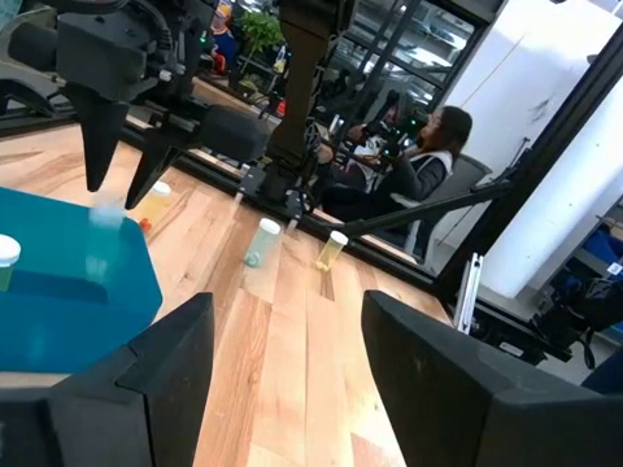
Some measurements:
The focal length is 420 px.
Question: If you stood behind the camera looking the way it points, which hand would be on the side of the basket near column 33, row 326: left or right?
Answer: Left

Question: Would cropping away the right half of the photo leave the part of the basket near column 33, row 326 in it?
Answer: Yes

